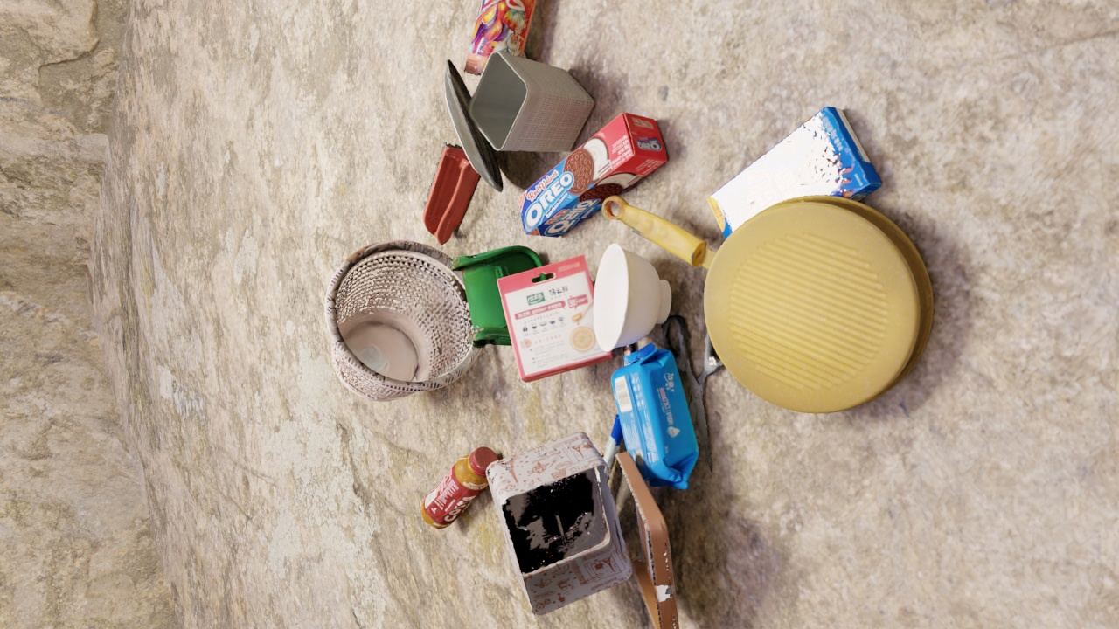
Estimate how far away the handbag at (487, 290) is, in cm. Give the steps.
Opposite edges: (501, 247), (501, 345)
Physical span ≈ 12.6 cm
Apparent span = 345 − 247 = 98 px
Focal length ≈ 800 px
Distance from the camera = focal length × physical span / apparent span = 800 × 12.6 / 98 = 102.9 cm
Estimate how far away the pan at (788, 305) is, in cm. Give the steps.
Opposite edges: (604, 203), (925, 346)
Physical span ≈ 33.7 cm
Apparent span = √((925 − 604)² + (346 − 203)²) = 351 px
Distance from the camera = focal length × physical span / apparent span = 800 × 33.7 / 351 = 76.8 cm
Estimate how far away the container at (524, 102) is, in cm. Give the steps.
Opposite edges: (469, 104), (594, 103)
Physical span ≈ 15.0 cm
Apparent span = √((594 − 469)² + (104 − 103)²) = 125 px
Distance from the camera = focal length × physical span / apparent span = 800 × 15.0 / 125 = 96.0 cm
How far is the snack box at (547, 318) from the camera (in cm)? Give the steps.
Opposite edges: (539, 266), (566, 372)
Physical span ≈ 13.1 cm
Apparent span = √((566 − 539)² + (372 − 266)²) = 109 px
Distance from the camera = focal length × physical span / apparent span = 800 × 13.1 / 109 = 96.1 cm
